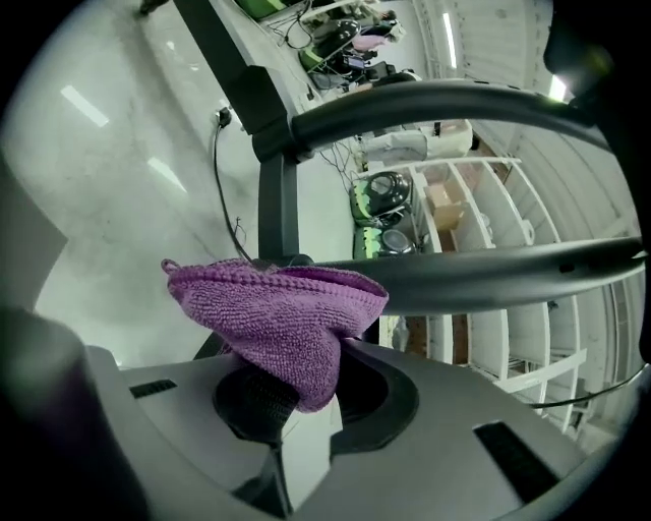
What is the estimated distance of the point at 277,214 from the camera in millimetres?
158

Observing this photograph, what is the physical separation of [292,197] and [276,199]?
0.02 meters

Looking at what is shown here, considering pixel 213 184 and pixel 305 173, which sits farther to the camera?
pixel 305 173

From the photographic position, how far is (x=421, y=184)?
4.142 feet

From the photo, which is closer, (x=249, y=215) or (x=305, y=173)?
(x=249, y=215)

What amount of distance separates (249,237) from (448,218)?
56.16 inches

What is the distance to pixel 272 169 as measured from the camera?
164mm

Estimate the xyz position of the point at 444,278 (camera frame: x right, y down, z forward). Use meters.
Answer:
(0.079, 0.011, 0.084)

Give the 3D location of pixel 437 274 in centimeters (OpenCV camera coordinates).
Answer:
(7.7, 0.9, 8.7)

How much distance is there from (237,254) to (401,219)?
3.887 feet

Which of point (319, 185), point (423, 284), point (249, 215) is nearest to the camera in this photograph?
point (423, 284)

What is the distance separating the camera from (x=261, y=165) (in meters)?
0.17

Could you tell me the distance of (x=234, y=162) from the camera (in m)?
0.23

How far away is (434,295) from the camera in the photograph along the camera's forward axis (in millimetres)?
86

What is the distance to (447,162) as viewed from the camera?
1.16 meters

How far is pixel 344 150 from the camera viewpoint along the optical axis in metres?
1.12

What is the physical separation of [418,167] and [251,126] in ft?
5.92
